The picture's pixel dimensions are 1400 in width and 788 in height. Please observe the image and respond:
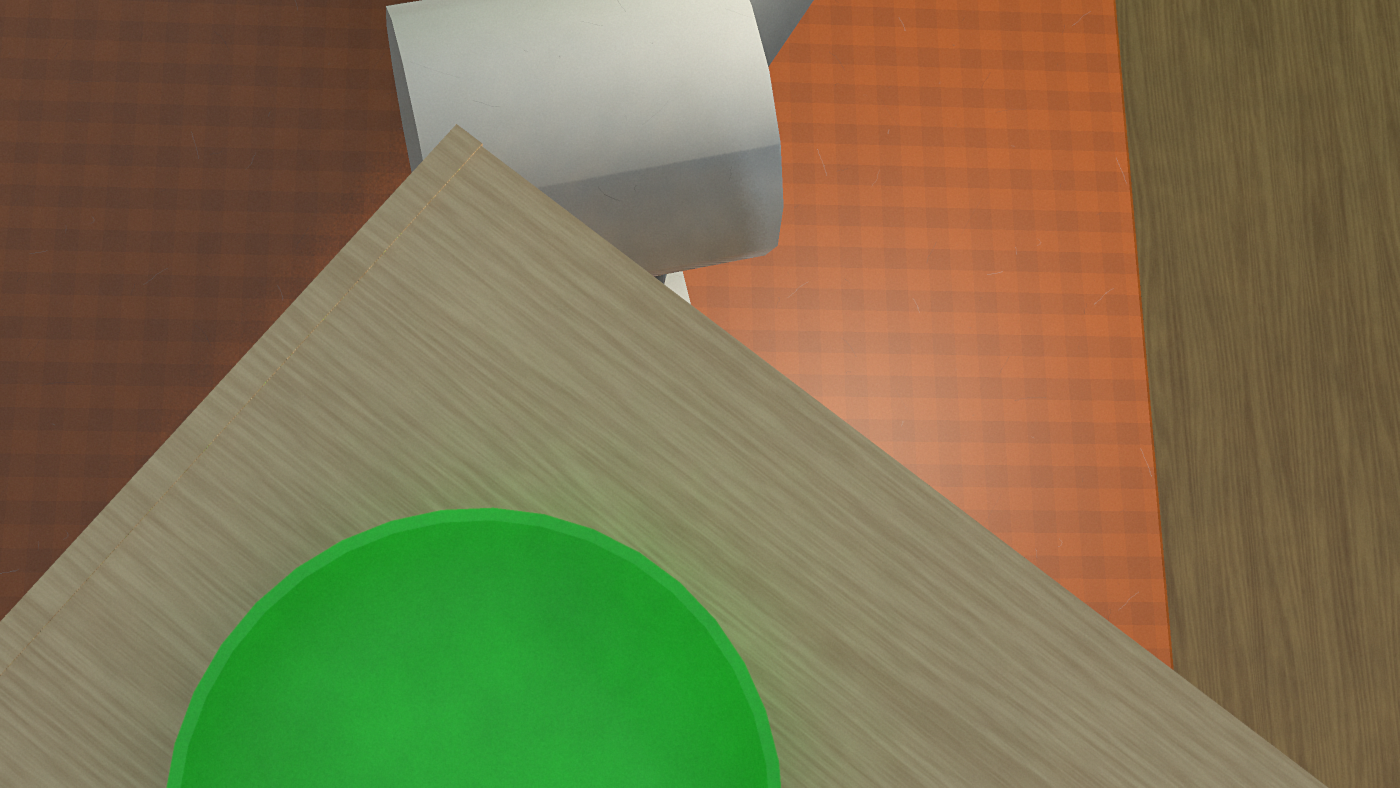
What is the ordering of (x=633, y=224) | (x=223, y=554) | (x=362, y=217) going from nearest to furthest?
1. (x=223, y=554)
2. (x=633, y=224)
3. (x=362, y=217)

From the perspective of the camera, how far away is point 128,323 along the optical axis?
101.3 centimetres

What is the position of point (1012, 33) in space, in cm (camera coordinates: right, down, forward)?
(17.8, -20.5, 111.5)

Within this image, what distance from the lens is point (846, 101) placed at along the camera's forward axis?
1091 millimetres

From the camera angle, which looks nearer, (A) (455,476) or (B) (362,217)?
(A) (455,476)

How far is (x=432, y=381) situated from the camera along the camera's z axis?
0.485m

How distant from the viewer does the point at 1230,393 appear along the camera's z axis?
2.011m

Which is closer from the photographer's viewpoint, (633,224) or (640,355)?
(640,355)

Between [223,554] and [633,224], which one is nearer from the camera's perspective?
[223,554]

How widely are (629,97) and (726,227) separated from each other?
0.057m

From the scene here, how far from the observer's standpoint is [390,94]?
106.5cm

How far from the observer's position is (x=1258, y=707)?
1915mm

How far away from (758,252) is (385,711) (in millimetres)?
270

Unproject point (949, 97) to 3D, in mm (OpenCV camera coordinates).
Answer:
(140, -166, 1099)

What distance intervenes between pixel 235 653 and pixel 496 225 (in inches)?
5.09

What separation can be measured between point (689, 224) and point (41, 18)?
564mm

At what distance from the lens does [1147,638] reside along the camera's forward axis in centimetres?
101.7

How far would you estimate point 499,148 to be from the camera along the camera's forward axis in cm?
61.7

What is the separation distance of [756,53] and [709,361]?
17.1 centimetres

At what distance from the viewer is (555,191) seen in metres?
0.623

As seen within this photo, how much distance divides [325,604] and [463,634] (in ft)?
0.111

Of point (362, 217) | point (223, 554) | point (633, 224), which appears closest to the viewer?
point (223, 554)

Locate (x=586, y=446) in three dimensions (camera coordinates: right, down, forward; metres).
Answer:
(-0.028, 0.013, 0.484)
